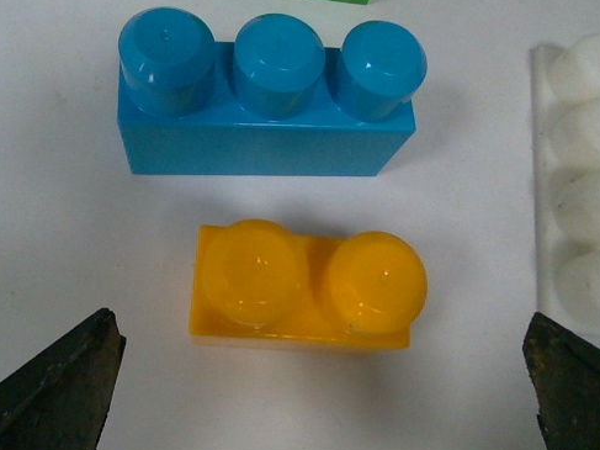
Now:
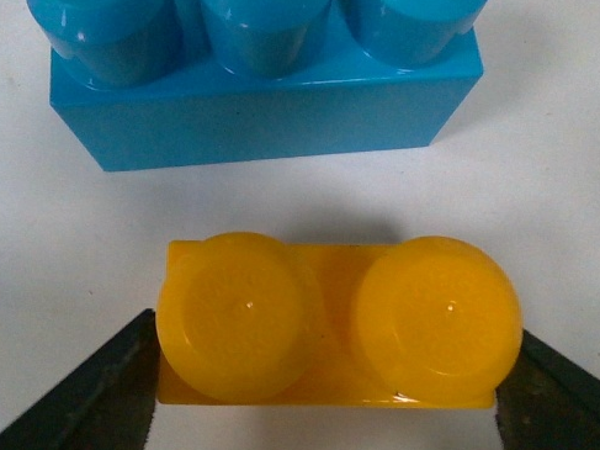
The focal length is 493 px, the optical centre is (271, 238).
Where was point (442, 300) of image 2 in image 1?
[381, 268]
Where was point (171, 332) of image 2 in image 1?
[216, 276]
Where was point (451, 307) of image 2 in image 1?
[386, 273]
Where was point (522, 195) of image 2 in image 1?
[439, 217]
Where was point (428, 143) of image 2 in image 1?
[375, 174]
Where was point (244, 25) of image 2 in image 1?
[262, 85]
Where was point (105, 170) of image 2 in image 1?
[133, 173]
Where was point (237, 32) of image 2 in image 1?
[256, 88]
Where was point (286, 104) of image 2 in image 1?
[282, 138]
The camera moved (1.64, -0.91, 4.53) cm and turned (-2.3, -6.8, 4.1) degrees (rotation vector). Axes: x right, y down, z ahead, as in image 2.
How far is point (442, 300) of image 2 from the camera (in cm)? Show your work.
In image 1: (381, 268)
Lens distortion: small
With the camera's turn undone = (381, 268) rotated by (2.3, 6.8, -4.1) degrees = (445, 239)
Parallax in y = 239 - 300 = -61 px
Pixels from centre = 239 - 238 = 1 px
Depth = (focal length * move down - pixels from centre * move ahead) / parallax = (493 * (-0.91) - 1 * 4.53) / (-61) = (-448.63 - 4.53) / (-61) = -453.16 / (-61) = 7.4 cm
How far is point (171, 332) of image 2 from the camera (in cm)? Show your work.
In image 1: (216, 276)
Lens distortion: small
With the camera's turn undone = (216, 276) rotated by (2.3, 6.8, -4.1) degrees = (277, 258)
Parallax in x = 277 - 171 = 106 px
Pixels from centre = 277 - 271 = 6 px
Depth = (focal length * move right - pixels from centre * move ahead) / parallax = (493 * 1.64 - 6 * 4.53) / 106 = (808.52 - 27.18) / 106 = 781.34 / 106 = 7.4 cm
